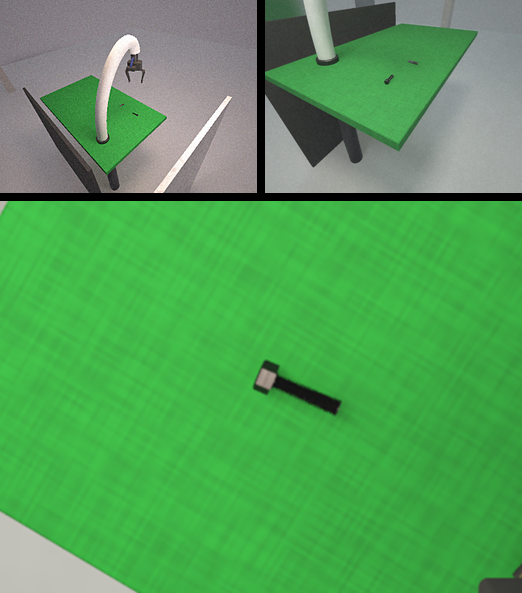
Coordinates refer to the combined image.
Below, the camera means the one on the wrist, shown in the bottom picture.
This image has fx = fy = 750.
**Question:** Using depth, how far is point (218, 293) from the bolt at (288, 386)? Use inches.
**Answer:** Roughly 2.6 in.

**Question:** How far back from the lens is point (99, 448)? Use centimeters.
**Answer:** Point (99, 448) sits about 42.8 cm away.

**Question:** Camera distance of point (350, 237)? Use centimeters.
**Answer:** Around 40.5 cm.

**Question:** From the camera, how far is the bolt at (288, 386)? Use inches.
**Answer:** 16.0 in from the camera.

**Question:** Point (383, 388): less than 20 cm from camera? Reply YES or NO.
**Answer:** NO.

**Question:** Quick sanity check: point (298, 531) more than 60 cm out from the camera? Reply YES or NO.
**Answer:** NO.

